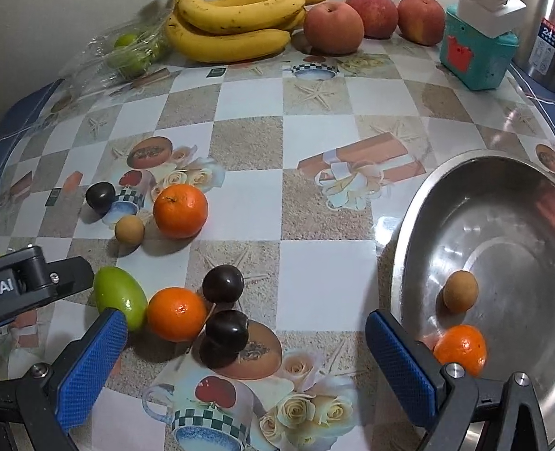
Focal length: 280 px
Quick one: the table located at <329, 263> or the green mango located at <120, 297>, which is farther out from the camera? the table
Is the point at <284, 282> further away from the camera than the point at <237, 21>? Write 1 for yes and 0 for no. 0
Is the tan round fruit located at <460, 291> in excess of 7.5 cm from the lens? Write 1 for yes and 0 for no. 1
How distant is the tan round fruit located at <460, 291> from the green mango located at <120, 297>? approximately 21.4 cm
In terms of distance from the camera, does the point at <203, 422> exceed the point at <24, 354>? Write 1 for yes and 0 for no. 0
